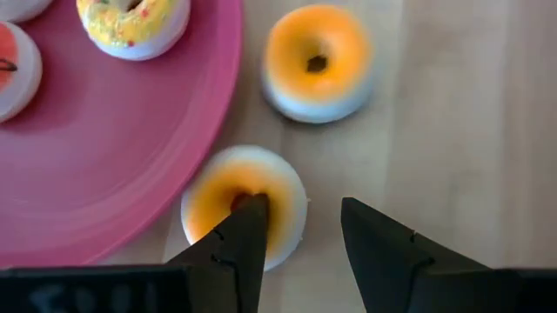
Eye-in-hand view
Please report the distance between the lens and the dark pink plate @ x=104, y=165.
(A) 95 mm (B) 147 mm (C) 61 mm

(B) 147 mm

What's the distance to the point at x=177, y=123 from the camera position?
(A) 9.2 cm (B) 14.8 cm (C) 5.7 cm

(B) 14.8 cm

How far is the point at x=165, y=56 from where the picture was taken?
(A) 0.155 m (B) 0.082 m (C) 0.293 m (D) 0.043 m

(A) 0.155 m

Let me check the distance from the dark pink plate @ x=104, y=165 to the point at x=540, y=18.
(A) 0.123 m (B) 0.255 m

(B) 0.255 m

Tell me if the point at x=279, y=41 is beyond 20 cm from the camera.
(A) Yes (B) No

(B) No

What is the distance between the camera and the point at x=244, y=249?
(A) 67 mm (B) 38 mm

(A) 67 mm

